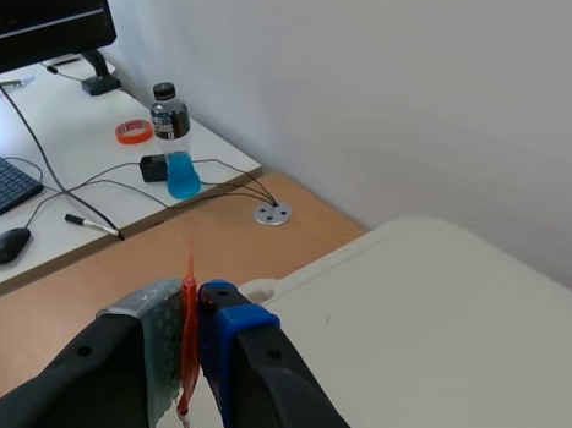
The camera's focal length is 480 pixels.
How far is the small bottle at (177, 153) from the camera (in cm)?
96.0
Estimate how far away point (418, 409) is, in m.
0.38
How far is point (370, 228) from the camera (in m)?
0.87
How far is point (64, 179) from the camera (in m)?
1.10
